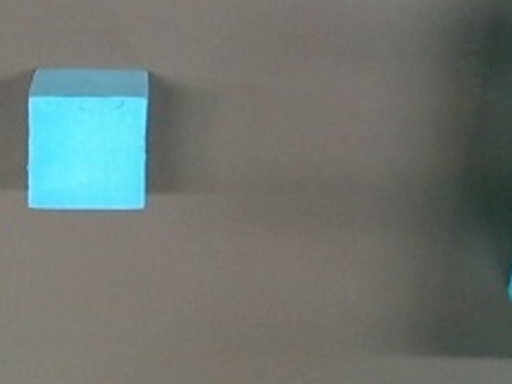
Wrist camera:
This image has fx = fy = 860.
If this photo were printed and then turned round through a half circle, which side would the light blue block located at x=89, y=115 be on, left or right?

Right

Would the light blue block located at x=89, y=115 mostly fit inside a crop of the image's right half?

No

